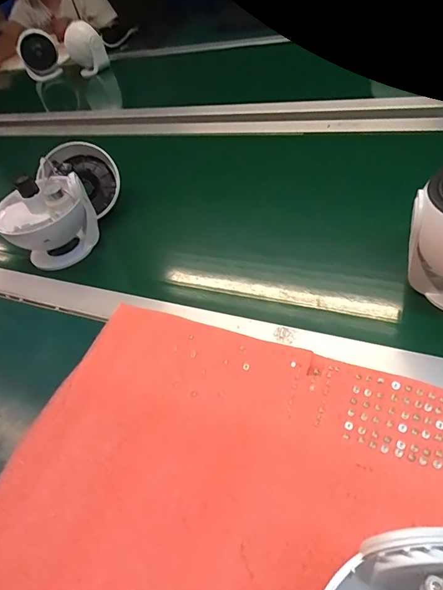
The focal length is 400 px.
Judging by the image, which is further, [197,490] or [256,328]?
[256,328]

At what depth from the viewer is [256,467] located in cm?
29.0

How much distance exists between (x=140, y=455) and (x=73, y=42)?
3.915ft

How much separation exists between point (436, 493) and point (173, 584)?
176 mm

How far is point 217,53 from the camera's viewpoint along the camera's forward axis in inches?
56.19

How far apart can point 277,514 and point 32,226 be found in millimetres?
412

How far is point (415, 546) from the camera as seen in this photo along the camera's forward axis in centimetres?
16.6

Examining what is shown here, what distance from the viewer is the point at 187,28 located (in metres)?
1.341

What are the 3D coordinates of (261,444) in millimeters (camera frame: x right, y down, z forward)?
(30, 112, 303)

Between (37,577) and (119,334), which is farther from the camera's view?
(119,334)

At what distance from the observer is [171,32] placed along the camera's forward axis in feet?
4.357

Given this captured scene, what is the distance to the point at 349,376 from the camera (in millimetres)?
329

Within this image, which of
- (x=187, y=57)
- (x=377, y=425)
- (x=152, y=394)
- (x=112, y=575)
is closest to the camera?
(x=112, y=575)

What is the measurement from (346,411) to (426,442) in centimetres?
5.6

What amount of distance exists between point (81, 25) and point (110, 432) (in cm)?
118.0

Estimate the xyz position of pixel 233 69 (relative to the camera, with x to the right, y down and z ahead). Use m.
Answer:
(0.046, -0.850, 1.499)

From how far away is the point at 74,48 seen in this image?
1.110 m

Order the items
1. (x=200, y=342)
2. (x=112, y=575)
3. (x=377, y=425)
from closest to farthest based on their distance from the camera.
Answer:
(x=112, y=575), (x=377, y=425), (x=200, y=342)

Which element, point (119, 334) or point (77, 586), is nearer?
point (77, 586)

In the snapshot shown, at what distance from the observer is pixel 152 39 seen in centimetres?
131.3

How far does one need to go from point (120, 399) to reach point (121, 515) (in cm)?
9.2

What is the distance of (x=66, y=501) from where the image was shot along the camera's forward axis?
30.6 cm

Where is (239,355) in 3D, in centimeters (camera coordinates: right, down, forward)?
(1.6, 5.4, 36.4)
